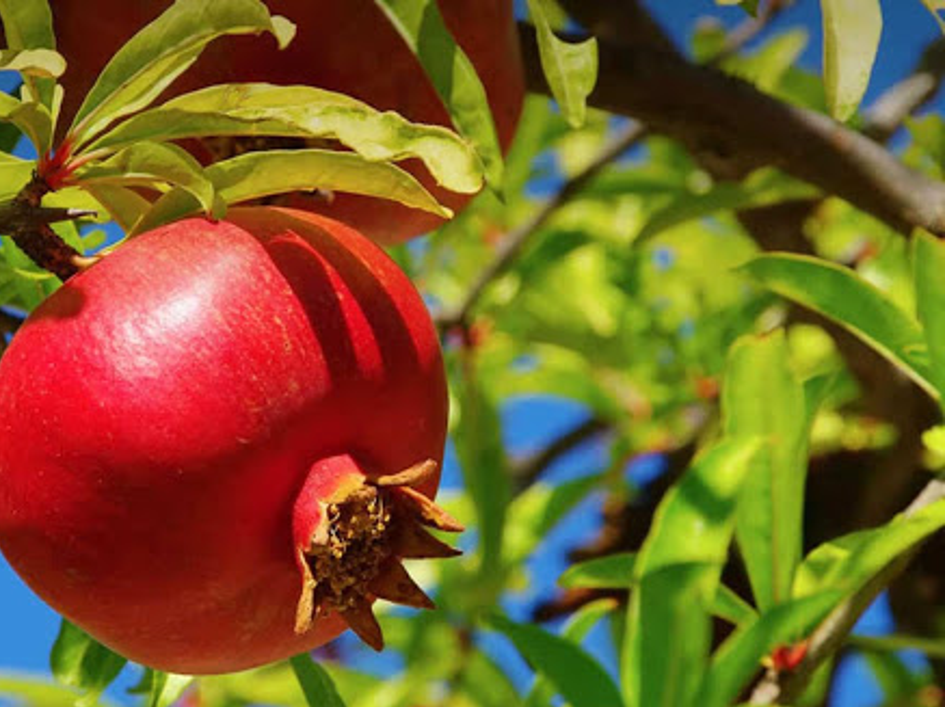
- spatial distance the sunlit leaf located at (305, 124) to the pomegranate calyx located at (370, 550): 7.9 cm
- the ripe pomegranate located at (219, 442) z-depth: 38.1 cm
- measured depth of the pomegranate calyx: 40.9 cm
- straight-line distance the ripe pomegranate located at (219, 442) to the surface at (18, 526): 4.2 cm
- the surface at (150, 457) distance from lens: 37.9 cm
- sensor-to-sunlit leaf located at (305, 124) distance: 39.3 cm
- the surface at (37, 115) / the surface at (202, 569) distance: 8.6 cm
